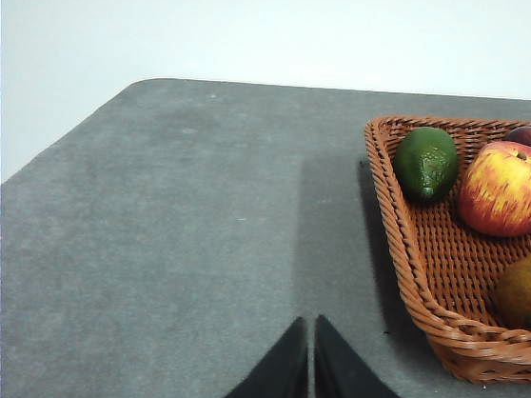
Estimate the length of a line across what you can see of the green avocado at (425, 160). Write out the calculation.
Actual span ~ 6.9 cm
Endpoints: (415, 129), (439, 201)
Span in pixels = sqrt((439 - 415)**2 + (201 - 129)**2) = 76 px
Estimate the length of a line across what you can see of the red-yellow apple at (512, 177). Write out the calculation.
Actual span ~ 7.5 cm
Endpoints: (493, 236), (524, 144)
Span in pixels = sqrt((524 - 493)**2 + (236 - 144)**2) = 97 px
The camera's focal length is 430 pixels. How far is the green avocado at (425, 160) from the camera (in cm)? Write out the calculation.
Distance from the camera = focal length * actual span / span in pixels = 430 * 6.9 / 76 = 39.0 cm
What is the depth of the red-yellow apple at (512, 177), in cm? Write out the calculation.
Distance from the camera = focal length * actual span / span in pixels = 430 * 7.5 / 97 = 33.2 cm
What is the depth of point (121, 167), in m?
0.433
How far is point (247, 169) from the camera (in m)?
0.447
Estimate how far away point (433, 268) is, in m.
0.315
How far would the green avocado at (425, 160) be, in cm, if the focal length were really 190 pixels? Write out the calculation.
Distance from the camera = focal length * actual span / span in pixels = 190 * 6.9 / 76 = 17.2 cm
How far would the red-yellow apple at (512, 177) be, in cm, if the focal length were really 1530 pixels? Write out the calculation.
Distance from the camera = focal length * actual span / span in pixels = 1530 * 7.5 / 97 = 118.3 cm
